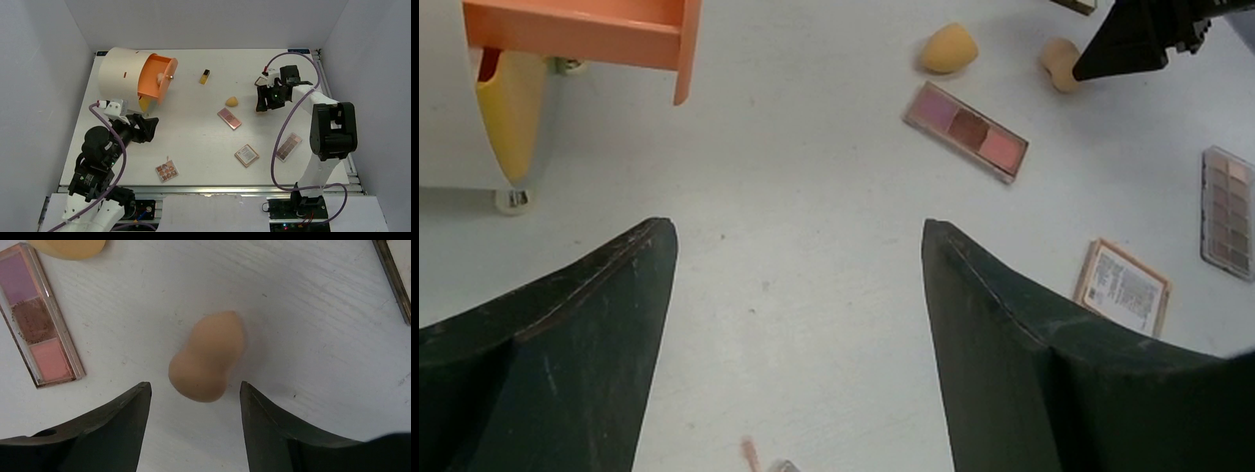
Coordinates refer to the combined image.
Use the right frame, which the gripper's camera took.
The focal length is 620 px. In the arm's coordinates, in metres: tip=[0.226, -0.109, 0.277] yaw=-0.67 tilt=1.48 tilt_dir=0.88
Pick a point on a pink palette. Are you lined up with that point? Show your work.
Pink palette: at (965, 128)
Spot straight below the gripper: (684, 434)
Gap right in the image ≈ 0.204 m
Gap up in the image ≈ 0.253 m
Image right, in the arm's axes = (cos(yaw), sin(yaw)) = (cos(-0.67), sin(-0.67)) = (0.784, -0.621)
Image up, in the arm's axes = (-sin(yaw), cos(yaw)) = (0.621, 0.784)
Move = gap right × image right + gap up × image up = 0.204 × (0.784, -0.621) + 0.253 × (0.621, 0.784) = (0.317, 0.072) m
Target = tip + move = (0.226, -0.109) + (0.317, 0.072) = (0.543, -0.037) m
Distance to move = √(0.317² + 0.072²) = 0.325 m
Lined up (within 0.02 m)? 0.325 ≥ 0.02, so no
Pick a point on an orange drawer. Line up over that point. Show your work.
Orange drawer: at (578, 15)
Spot straight below the gripper: (684, 434)
Gap right in the image ≈ -0.076 m
Gap up in the image ≈ 0.111 m
Image right, in the arm's axes = (cos(yaw), sin(yaw)) = (cos(-0.67), sin(-0.67)) = (0.784, -0.621)
Image up, in the arm's axes = (-sin(yaw), cos(yaw)) = (0.621, 0.784)
Move = gap right × image right + gap up × image up = -0.076 × (0.784, -0.621) + 0.111 × (0.621, 0.784) = (0.009, 0.134) m
Target = tip + move = (0.226, -0.109) + (0.009, 0.134) = (0.235, 0.025) m
Distance to move = √(0.009² + 0.134²) = 0.134 m
Lined up before the move (within 0.02 m)? 0.134 ≥ 0.02, so no
